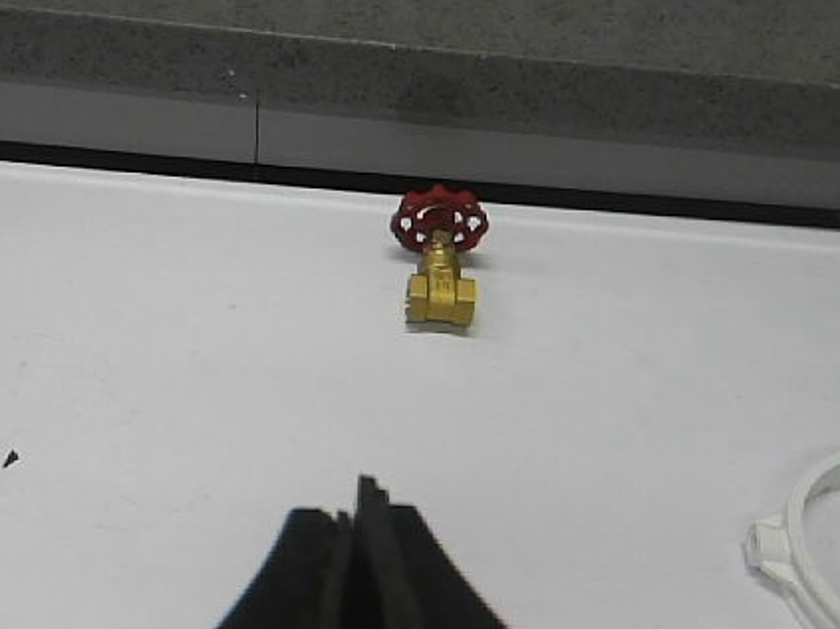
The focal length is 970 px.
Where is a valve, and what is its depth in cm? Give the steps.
Pixel: (437, 223)
Edges: (435, 319), (441, 184)
Size in the image = sqrt((441 - 435)**2 + (319 - 184)**2) = 135 px
Physical size ~ 7.4 cm
Distance from the camera = focal length * physical size / size in the image = 970 * 7.4 / 135 = 53.2 cm
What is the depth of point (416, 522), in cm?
11.5
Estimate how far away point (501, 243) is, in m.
0.56
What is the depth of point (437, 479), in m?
0.43
